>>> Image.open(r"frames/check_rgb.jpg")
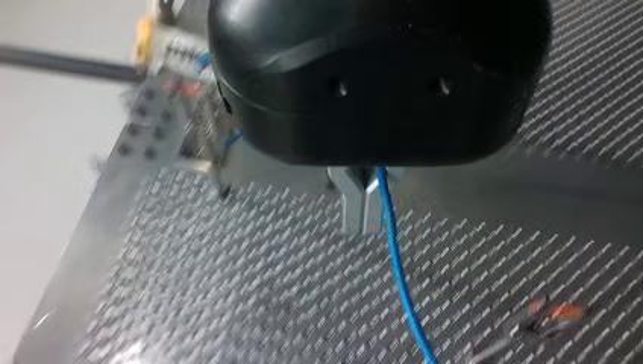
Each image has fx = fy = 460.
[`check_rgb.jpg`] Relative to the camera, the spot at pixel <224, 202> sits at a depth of 20 in.
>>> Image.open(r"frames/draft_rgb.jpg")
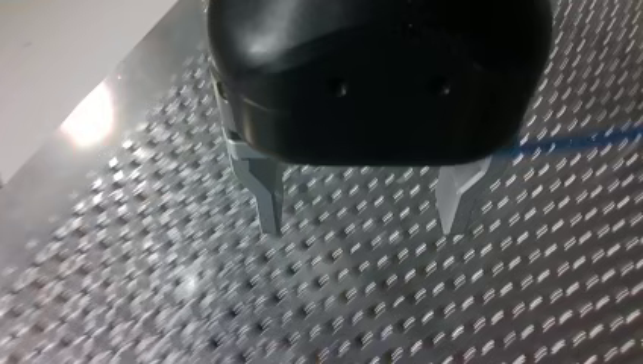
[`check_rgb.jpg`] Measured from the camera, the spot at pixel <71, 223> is 20 in away.
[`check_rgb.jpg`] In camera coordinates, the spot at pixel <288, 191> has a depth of 20 in.
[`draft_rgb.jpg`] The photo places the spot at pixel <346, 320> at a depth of 11 in.
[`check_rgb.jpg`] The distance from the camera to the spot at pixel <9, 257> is 19 in.
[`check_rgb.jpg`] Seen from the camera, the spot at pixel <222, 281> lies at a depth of 18 in.
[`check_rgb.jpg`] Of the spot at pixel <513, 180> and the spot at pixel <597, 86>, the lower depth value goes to the spot at pixel <513, 180>.
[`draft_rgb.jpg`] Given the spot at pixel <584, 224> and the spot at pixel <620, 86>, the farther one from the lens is the spot at pixel <620, 86>.
